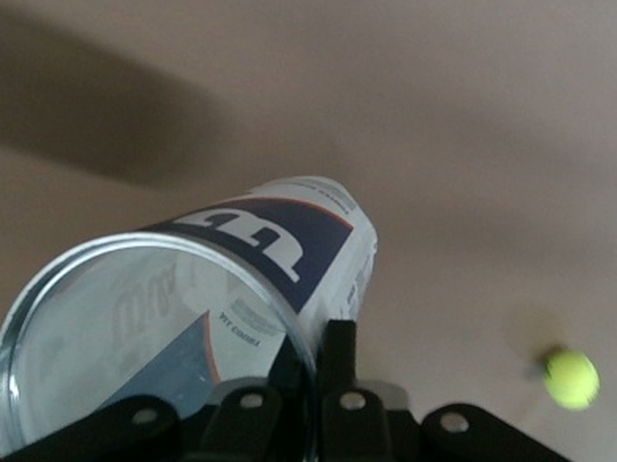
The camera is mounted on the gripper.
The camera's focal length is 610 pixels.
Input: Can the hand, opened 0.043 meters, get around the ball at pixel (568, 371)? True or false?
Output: false
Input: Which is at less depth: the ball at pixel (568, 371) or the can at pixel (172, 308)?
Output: I'd say the can.
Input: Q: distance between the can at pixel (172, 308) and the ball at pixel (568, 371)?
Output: I get 67.4 centimeters.
